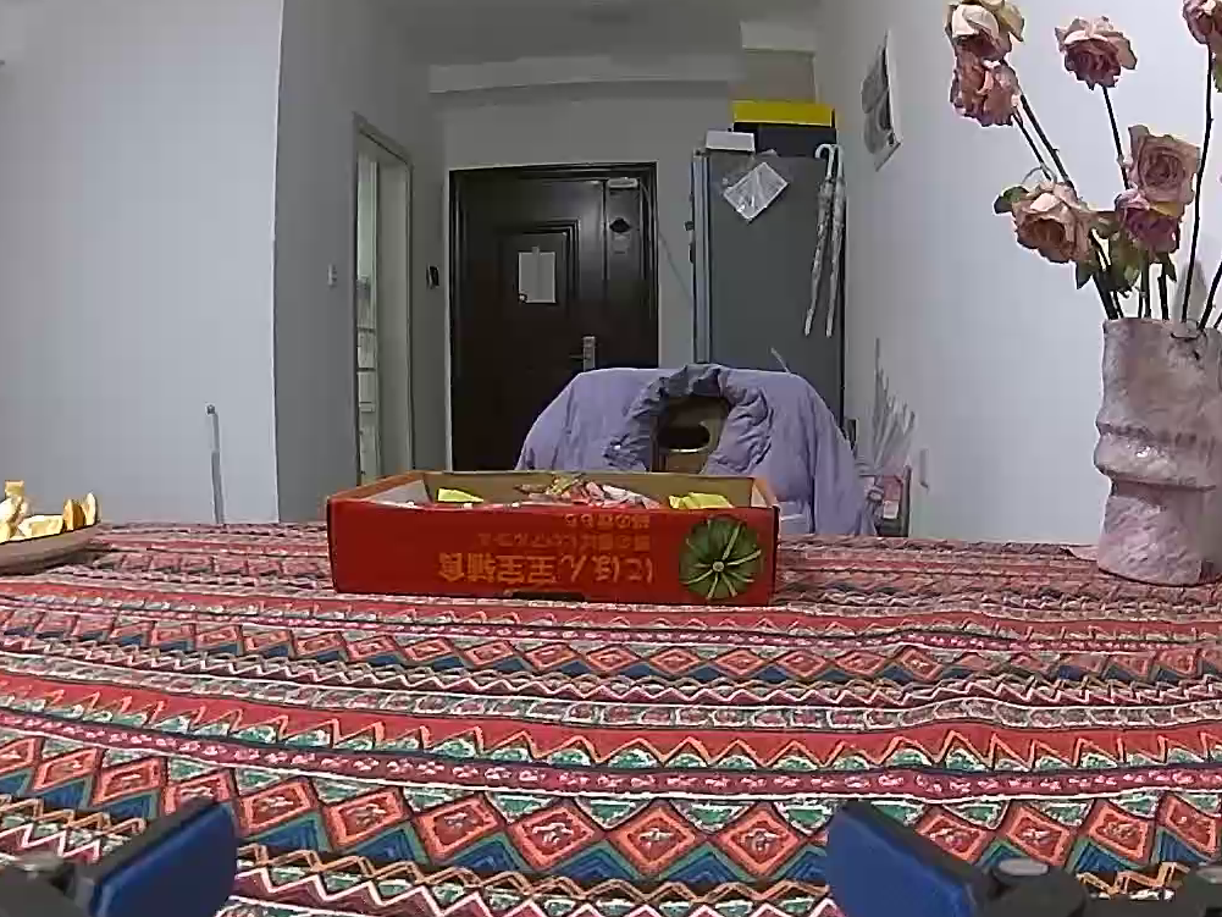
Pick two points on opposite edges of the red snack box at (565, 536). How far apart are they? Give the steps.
Actual size ≈ 32.6 cm
Edges: (327, 529), (777, 543)
Size in the image = √((777 − 327)² + (543 − 529)²) = 450 px
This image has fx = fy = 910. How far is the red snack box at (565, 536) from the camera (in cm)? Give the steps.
Distance = focal length × actual size ÷ size in the image = 910 × 32.6 ÷ 450 = 65.9 cm
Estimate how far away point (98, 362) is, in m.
3.093
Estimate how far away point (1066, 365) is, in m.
1.168
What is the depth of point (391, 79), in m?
3.883
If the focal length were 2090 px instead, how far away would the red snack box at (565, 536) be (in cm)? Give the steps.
Distance = focal length × actual size ÷ size in the image = 2090 × 32.6 ÷ 450 = 151.4 cm
